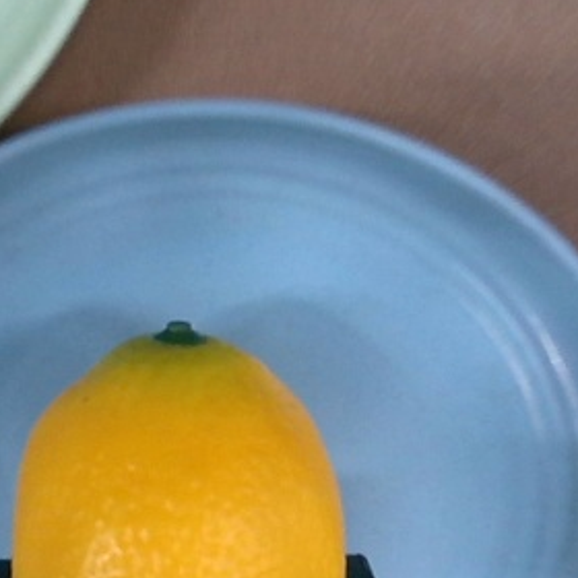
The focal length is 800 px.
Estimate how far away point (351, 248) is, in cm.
16.7
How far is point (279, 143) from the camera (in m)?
0.159
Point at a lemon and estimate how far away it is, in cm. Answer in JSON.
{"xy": [178, 550], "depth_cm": 12.4}
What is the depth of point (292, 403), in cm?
15.0
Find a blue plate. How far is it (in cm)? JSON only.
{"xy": [477, 380], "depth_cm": 17.5}
